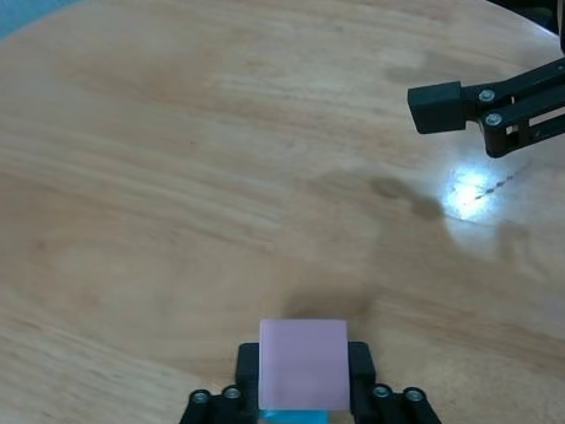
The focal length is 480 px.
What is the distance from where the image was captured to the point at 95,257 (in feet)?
0.918

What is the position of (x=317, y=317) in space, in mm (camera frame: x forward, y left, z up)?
(260, -19, -57)

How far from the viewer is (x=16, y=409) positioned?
246 mm

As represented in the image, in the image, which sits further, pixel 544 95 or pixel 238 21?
pixel 238 21

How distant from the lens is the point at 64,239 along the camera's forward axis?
28.5 cm

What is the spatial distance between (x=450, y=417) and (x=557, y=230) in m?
0.122

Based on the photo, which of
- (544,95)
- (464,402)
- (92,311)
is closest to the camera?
(544,95)

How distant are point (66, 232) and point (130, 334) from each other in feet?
0.252

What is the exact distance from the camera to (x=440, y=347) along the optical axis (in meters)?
0.251

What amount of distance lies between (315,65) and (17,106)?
205 mm

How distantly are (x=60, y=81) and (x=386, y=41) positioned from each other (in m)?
0.227

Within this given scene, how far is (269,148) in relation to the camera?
0.305m

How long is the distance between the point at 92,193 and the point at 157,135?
5.5cm

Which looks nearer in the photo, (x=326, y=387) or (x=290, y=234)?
(x=326, y=387)

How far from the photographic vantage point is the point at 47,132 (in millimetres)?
317

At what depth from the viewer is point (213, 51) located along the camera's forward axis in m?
0.338

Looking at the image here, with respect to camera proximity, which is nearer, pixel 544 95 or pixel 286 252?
pixel 544 95

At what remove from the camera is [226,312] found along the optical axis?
263 mm

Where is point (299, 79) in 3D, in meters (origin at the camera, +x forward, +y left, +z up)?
(0.325, -0.011, 0.089)

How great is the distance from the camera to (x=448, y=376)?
9.64 inches

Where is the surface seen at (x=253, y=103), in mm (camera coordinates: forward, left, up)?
(319, 19, 71)

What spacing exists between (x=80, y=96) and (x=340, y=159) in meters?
0.182

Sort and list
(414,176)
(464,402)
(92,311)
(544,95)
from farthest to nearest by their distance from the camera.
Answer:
(414,176), (92,311), (464,402), (544,95)
